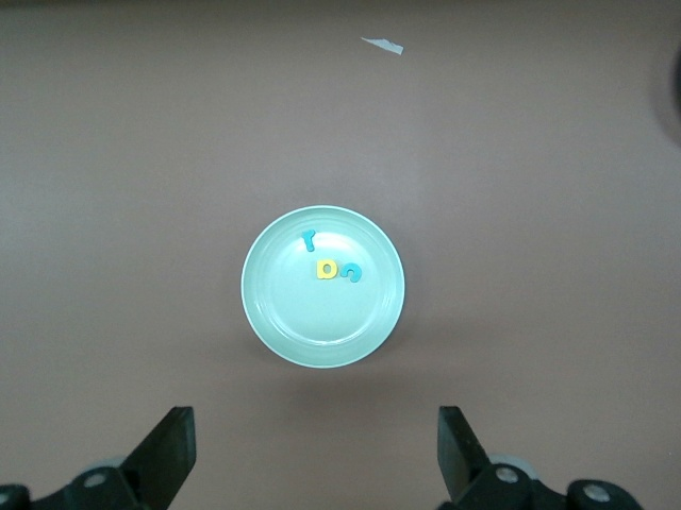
Question: Give the straight-line distance between the pale mint-green plate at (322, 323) and the tool tip. [centimetres] Tell me briefly.
Answer: Around 35 centimeters to the pale mint-green plate.

